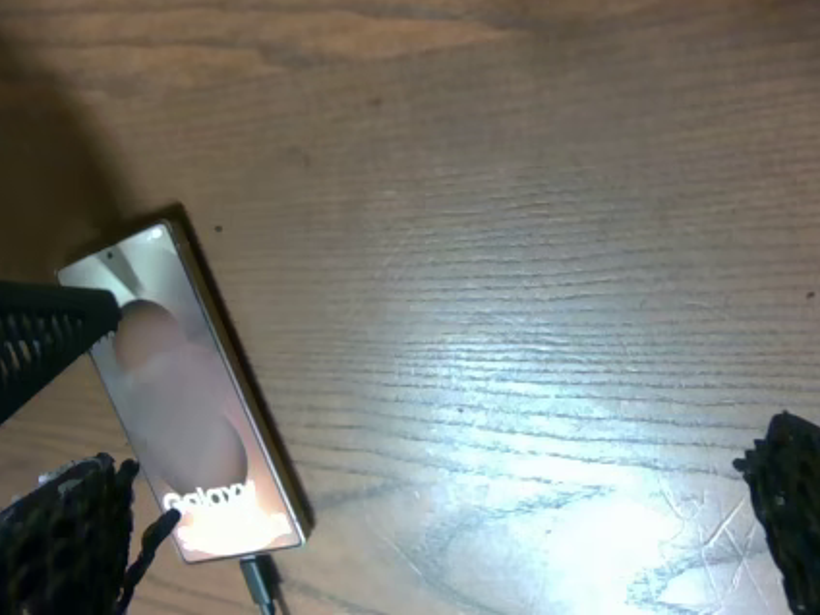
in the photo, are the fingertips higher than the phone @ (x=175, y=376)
no
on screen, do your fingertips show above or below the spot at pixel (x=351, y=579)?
above
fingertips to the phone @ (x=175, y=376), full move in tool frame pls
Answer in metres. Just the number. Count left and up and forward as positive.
(+0.114, -0.096, +0.170)
